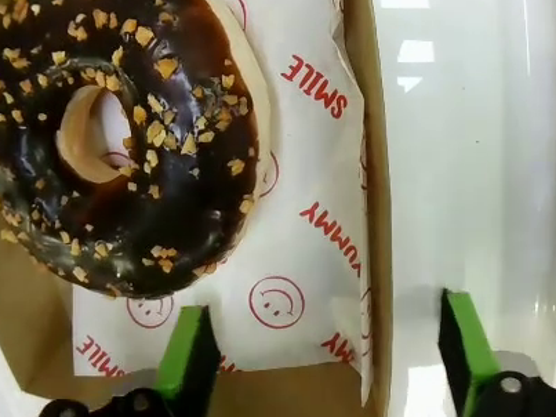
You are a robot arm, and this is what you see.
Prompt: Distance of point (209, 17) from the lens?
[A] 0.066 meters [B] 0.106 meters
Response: [B] 0.106 meters

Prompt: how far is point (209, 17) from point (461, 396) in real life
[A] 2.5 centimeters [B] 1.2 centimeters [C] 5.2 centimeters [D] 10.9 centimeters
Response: [D] 10.9 centimeters

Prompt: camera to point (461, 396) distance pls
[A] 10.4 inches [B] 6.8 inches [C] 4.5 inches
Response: [C] 4.5 inches

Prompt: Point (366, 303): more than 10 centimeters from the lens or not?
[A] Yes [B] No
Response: [A] Yes

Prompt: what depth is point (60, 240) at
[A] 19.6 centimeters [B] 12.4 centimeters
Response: [B] 12.4 centimeters

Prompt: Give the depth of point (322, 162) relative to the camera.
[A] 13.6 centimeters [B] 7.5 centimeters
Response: [A] 13.6 centimeters

